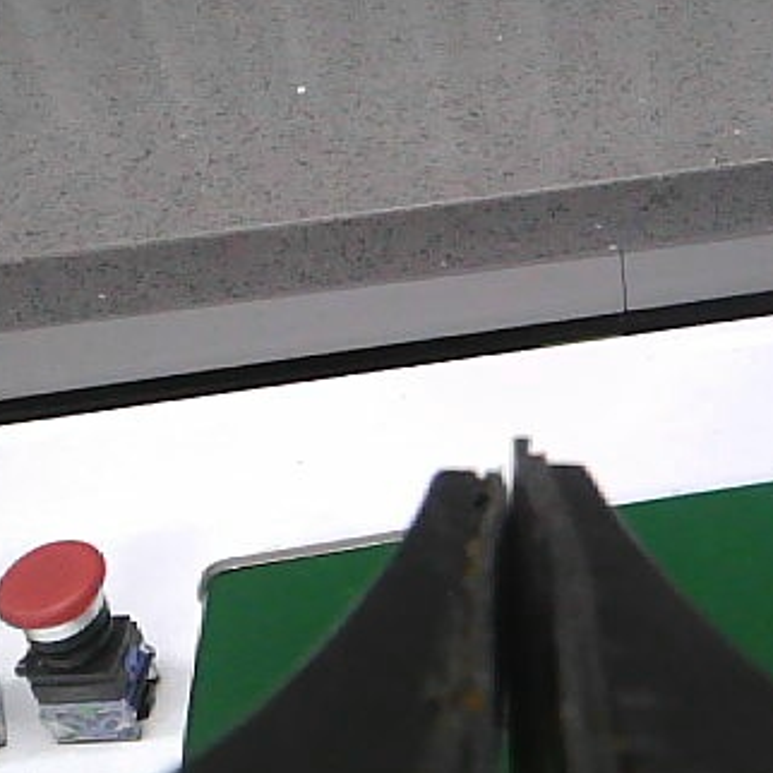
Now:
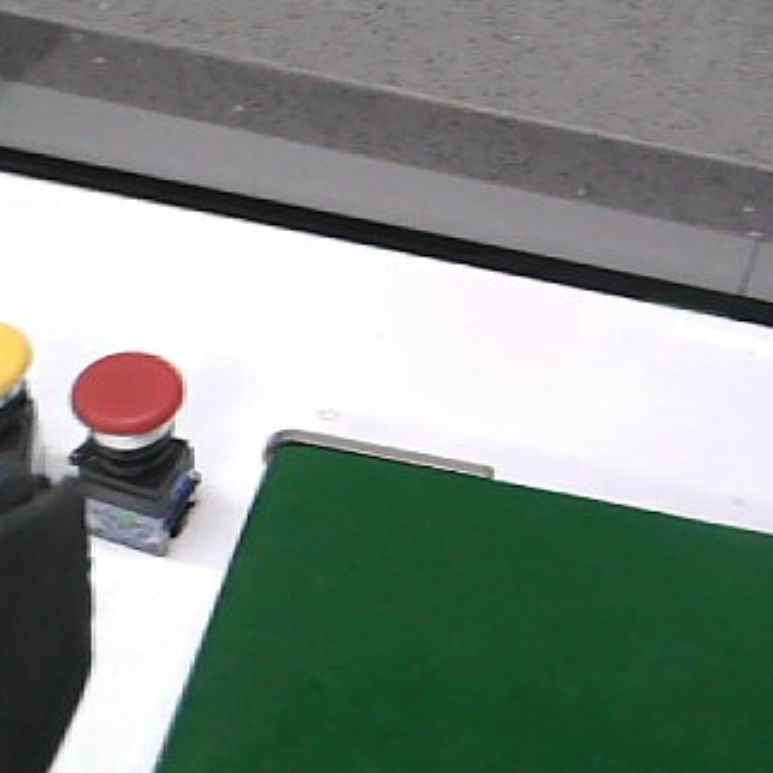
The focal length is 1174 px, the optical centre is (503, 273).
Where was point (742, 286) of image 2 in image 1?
[625, 302]
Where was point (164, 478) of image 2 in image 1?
[114, 657]
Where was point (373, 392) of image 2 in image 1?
[306, 513]
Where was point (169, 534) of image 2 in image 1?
[138, 714]
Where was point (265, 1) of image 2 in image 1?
[99, 192]
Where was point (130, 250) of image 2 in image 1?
[42, 464]
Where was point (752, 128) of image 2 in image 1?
[576, 154]
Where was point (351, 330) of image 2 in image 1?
[271, 464]
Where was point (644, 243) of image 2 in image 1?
[520, 292]
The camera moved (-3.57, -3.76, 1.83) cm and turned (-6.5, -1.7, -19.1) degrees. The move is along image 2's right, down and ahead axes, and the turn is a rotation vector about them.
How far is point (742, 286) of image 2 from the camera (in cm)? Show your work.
In image 1: (625, 302)
Lens distortion: small
With the camera's turn undone = (625, 302) rotated by (6.5, 1.7, 19.1) degrees = (666, 215)
Parallax in x = 666 - 742 = -76 px
Pixels from centre = 666 - 503 = 163 px
Depth = (focal length * move right - pixels from centre * move ahead) / parallax = (1174 * (-3.57) - 163 * 1.83) / (-76) = (-4191.18 - 298.29) / (-76) = -4489.47 / (-76) = 59.1 cm
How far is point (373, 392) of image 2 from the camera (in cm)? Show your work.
In image 1: (306, 513)
Lens distortion: small
With the camera's turn undone = (306, 513) rotated by (6.5, 1.7, 19.1) degrees = (299, 308)
Parallax in y = 308 - 392 = -84 px
Pixels from centre = 308 - 273 = 35 px
Depth = (focal length * move down - pixels from centre * move ahead) / parallax = (1174 * (-3.76) - 35 * 1.83) / (-84) = (-4414.24 - 64.05) / (-84) = -4478.29 / (-84) = 53.3 cm
